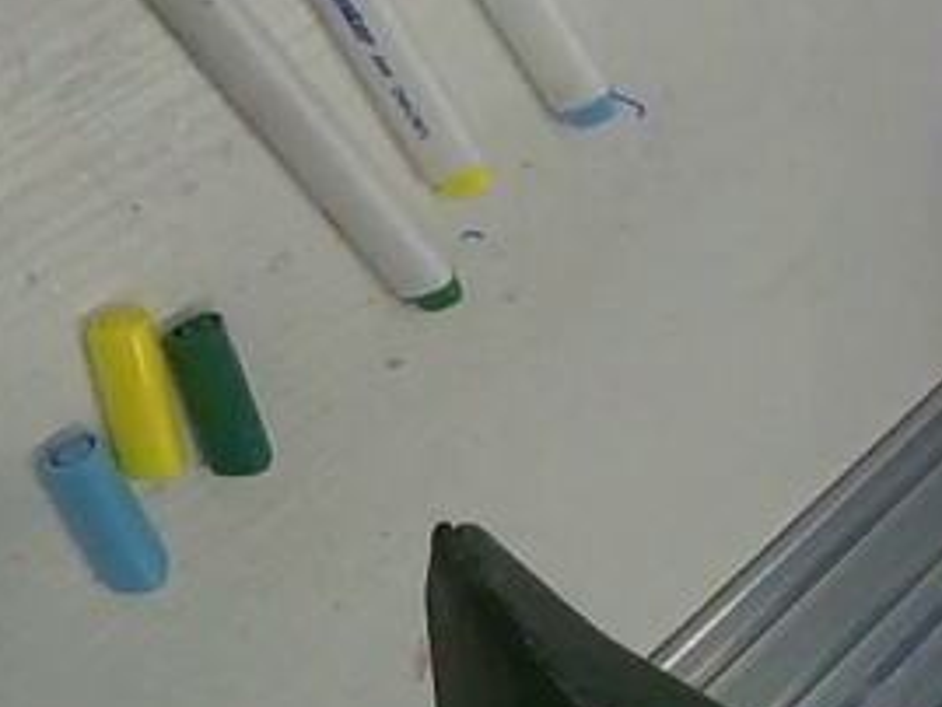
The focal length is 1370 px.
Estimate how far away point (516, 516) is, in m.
0.309
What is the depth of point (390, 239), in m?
0.265
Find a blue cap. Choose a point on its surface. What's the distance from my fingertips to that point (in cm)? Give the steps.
Where the fingertips would meet: at (202, 544), depth: about 14.8 cm
Blue cap: at (96, 502), depth: about 24.8 cm
Ahead = object depth - fingertip depth = 24.8 - 14.8 = 10.0 cm
Right of the fingertips: about -2.5 cm
Down from the fingertips: about 0.9 cm
Straight-line distance = sqrt(ahead^2 + right^2 + down^2) = sqrt(10.0^2 + (-2.5)^2 + 0.9^2) = 10.3 cm
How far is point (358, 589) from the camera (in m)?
0.291
